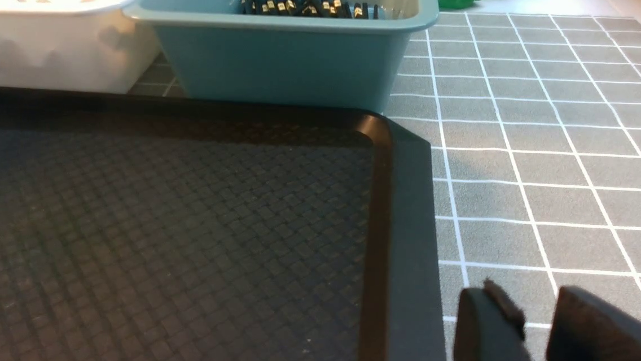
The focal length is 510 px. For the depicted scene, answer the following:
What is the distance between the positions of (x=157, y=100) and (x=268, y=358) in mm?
254

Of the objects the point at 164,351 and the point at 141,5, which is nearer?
the point at 164,351

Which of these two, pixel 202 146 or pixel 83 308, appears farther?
pixel 202 146

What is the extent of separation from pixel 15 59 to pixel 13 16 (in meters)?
0.046

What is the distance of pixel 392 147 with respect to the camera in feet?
1.112

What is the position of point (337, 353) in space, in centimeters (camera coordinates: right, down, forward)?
(0.8, 8.4, 24.7)

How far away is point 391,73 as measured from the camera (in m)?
0.386

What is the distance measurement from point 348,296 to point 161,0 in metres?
0.282

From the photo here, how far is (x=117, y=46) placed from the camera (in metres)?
0.408

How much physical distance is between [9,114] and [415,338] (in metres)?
0.376

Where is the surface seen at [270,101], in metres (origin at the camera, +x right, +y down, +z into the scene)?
(-0.041, -0.064, 0.420)

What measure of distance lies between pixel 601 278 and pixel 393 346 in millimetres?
146

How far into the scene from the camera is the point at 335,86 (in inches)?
15.69

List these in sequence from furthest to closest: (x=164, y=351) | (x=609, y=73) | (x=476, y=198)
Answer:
(x=609, y=73) > (x=476, y=198) > (x=164, y=351)

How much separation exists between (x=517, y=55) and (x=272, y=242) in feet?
1.133

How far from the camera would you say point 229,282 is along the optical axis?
28.4 centimetres

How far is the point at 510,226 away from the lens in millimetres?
322

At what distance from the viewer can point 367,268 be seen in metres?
0.287

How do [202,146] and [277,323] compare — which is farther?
[202,146]

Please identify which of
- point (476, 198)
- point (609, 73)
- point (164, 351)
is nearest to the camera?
point (164, 351)

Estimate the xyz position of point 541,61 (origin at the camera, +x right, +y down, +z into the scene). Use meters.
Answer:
(0.216, -0.116, 0.500)

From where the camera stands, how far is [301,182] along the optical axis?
0.353 m

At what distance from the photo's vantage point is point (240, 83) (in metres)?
0.408
